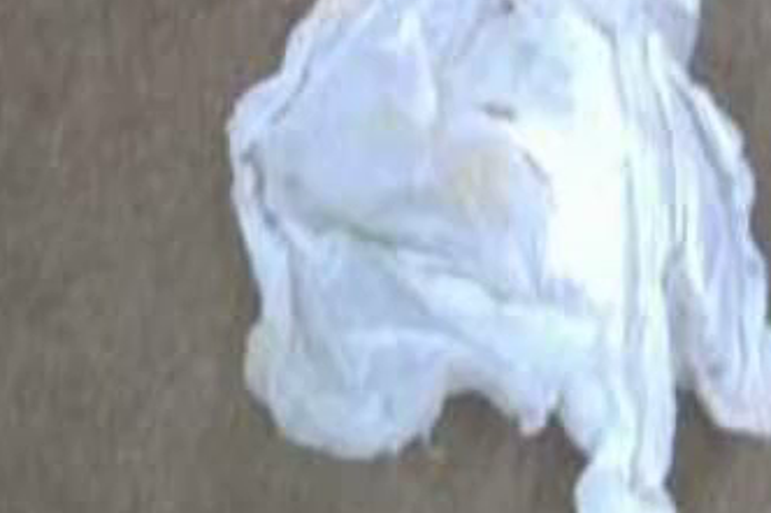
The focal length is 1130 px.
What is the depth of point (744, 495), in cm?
22.4
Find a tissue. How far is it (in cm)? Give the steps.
Location: (509, 200)
Opposite edges: (256, 291), (758, 248)
Apparent size = √((758 - 256)² + (291 - 248)²) = 504 px
Real size ≈ 9.8 cm
Depth = focal length · real size / apparent size = 1130 · 9.8 / 504 = 22.0 cm
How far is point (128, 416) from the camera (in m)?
0.239
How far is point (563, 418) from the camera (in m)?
0.217
